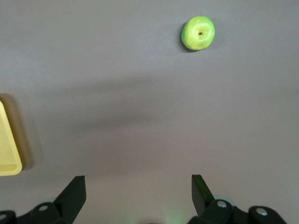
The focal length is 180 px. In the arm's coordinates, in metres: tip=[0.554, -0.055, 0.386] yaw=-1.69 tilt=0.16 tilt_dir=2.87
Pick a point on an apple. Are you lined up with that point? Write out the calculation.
Apple: pixel (198, 32)
Going straight down, the gripper lands at: (148, 97)
Gap right in the picture ≈ 0.125 m
Gap up in the picture ≈ 0.168 m
Picture right, in the arm's axes = (cos(yaw), sin(yaw)) = (cos(-1.69), sin(-1.69)) = (-0.119, -0.993)
Picture up, in the arm's axes = (-sin(yaw), cos(yaw)) = (0.993, -0.119)
Move = gap right × picture right + gap up × picture up = 0.125 × (-0.119, -0.993) + 0.168 × (0.993, -0.119) = (0.152, -0.144) m
Target = tip + move = (0.554, -0.055) + (0.152, -0.144) = (0.706, -0.199) m
Distance to move = √(0.152² + (-0.144)²) = 0.209 m
Lined up (within 0.02 m)? 0.209 ≥ 0.02, so no
